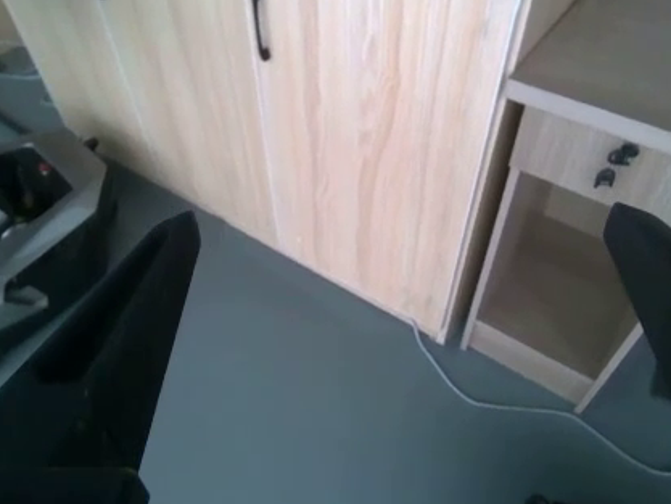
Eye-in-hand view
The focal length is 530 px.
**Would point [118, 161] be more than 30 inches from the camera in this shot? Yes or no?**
yes

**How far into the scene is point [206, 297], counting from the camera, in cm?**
118.6 centimetres

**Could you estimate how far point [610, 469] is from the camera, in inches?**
37.1 inches

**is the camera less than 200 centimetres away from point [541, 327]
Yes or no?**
yes

